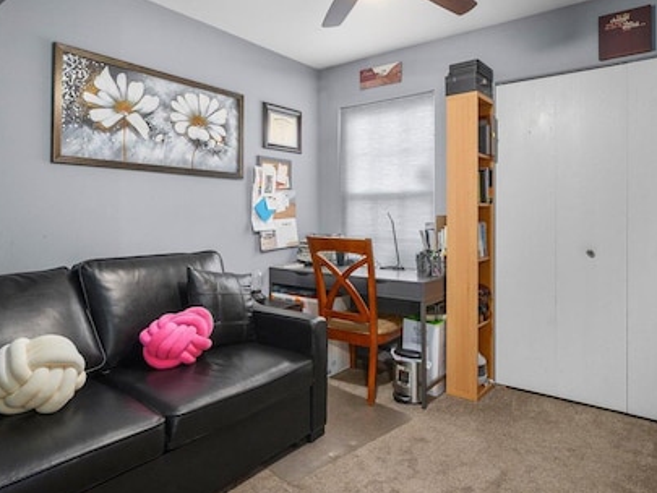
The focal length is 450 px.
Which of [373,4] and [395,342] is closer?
[373,4]

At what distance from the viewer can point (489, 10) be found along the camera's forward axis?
2791 mm

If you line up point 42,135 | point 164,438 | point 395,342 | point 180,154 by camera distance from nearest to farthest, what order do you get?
point 164,438, point 42,135, point 180,154, point 395,342

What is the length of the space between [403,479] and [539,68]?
8.47 ft

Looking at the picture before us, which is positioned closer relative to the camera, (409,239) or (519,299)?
(519,299)

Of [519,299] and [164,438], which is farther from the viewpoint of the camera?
[519,299]

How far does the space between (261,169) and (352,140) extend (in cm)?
87

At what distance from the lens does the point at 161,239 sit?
292 centimetres

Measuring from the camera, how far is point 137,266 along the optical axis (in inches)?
93.9

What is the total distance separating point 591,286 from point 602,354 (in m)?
0.42

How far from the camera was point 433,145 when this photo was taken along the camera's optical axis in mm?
3383

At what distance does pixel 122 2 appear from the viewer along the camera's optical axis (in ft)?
8.59

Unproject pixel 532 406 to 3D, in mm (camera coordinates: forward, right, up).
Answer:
(2831, 1283, -988)

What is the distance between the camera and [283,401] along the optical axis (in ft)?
7.29

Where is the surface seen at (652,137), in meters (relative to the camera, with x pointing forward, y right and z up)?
(2.47, 1.88, 0.64)

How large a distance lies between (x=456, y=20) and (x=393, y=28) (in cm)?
44

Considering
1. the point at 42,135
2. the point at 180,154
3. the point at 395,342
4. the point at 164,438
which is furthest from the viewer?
the point at 395,342

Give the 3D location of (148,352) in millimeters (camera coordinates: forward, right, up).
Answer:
(2137, -810, -473)

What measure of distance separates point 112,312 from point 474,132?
7.50 feet

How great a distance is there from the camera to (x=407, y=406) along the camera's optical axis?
285cm

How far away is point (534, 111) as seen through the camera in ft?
9.48

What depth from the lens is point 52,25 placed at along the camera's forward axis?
2.35 meters

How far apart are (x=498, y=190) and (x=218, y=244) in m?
2.01
